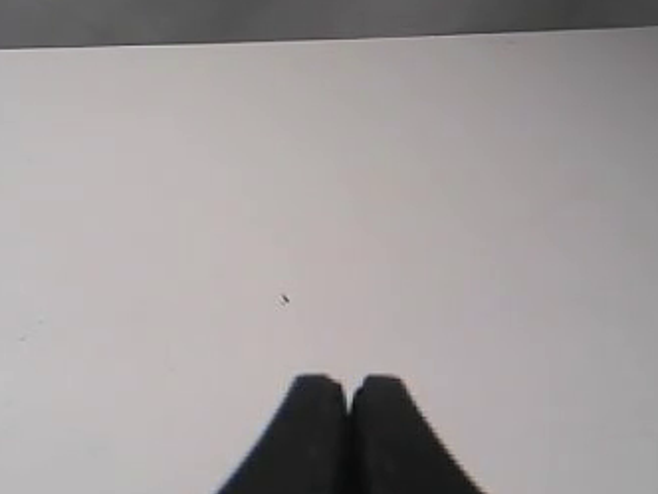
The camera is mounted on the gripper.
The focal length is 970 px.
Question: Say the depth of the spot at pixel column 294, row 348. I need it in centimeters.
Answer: The distance between the lens and the spot at pixel column 294, row 348 is 40.3 centimeters.

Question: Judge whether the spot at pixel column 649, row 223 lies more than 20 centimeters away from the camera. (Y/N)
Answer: Y.

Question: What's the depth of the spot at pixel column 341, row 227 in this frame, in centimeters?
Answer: The depth of the spot at pixel column 341, row 227 is 47.4 centimeters.

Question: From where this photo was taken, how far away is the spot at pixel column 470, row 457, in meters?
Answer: Measured from the camera, the spot at pixel column 470, row 457 is 0.354 meters away.

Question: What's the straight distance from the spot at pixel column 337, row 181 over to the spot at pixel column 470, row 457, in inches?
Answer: As the crow flies, the spot at pixel column 337, row 181 to the spot at pixel column 470, row 457 is 7.6 inches.

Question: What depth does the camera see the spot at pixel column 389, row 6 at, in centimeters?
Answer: The range from the camera to the spot at pixel column 389, row 6 is 83.5 centimeters.

